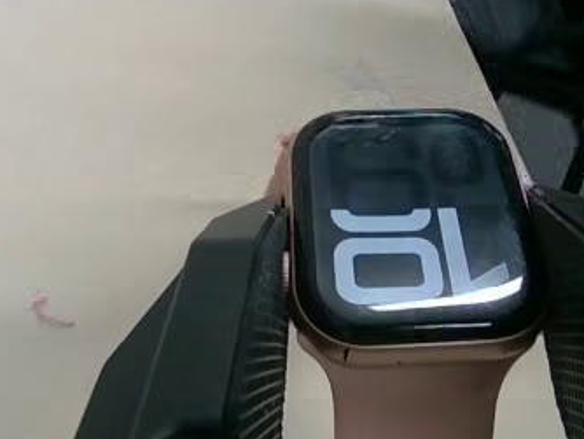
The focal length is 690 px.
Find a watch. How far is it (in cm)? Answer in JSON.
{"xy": [415, 273], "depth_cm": 8.8}
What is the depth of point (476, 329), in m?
0.084
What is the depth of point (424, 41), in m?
0.329
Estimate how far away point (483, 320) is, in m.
0.084
